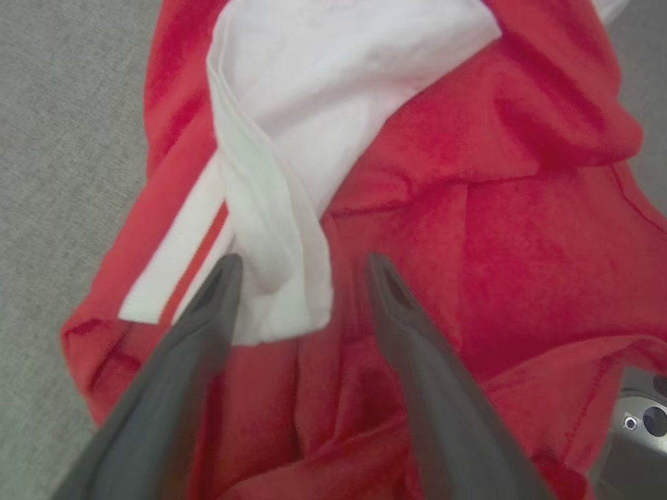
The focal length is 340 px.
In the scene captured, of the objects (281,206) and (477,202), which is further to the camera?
(477,202)

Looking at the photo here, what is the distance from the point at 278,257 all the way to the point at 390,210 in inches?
1.91

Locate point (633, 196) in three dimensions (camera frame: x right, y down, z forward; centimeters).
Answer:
(11.7, -2.1, 13.2)

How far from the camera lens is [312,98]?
10.1cm

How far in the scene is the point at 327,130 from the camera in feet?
0.35

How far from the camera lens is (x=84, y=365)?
0.309 feet

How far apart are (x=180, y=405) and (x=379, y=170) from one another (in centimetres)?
9.2

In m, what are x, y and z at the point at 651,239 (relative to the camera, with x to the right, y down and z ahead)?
(0.120, -0.004, 0.129)

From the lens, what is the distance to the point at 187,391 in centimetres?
6.6

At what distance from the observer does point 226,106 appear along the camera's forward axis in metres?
0.09

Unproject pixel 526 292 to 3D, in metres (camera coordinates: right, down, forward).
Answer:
(0.067, 0.015, 0.120)

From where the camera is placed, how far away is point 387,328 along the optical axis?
0.282 feet

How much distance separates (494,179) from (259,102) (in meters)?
0.09

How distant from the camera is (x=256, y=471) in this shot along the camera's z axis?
0.11m

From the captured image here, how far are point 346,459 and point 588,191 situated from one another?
0.420ft

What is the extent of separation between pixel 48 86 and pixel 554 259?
21.6 centimetres

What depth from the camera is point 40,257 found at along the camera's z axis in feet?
0.40

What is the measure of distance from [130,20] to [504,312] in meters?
0.20

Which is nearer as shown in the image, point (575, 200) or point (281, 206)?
point (281, 206)

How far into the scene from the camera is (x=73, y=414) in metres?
0.11

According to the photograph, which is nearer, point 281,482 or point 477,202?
point 281,482
